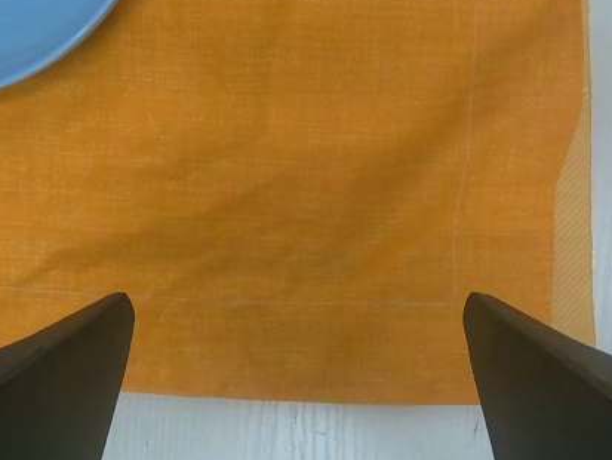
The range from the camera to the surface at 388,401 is 26.3 centimeters.
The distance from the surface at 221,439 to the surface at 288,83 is 16.7 centimeters.
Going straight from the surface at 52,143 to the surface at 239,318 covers 11.9 centimeters.
